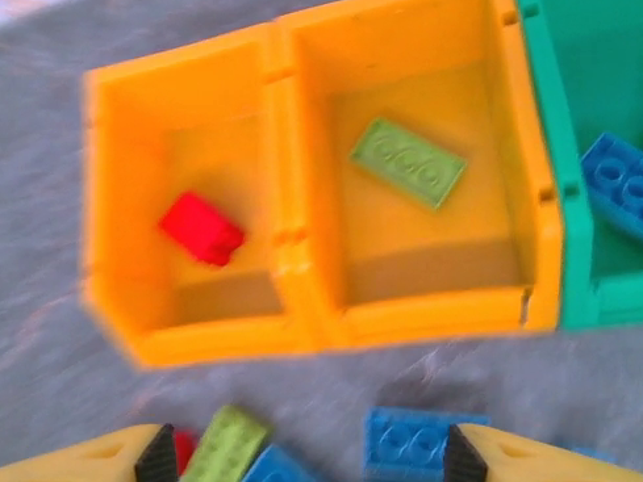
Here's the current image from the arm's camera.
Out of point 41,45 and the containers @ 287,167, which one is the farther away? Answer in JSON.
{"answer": "point 41,45"}
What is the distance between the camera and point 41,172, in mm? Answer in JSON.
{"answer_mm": 406}
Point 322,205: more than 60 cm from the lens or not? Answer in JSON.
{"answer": false}
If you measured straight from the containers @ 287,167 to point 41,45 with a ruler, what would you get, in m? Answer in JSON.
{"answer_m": 0.31}
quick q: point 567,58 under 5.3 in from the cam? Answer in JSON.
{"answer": false}
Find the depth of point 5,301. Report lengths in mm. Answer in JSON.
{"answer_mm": 391}
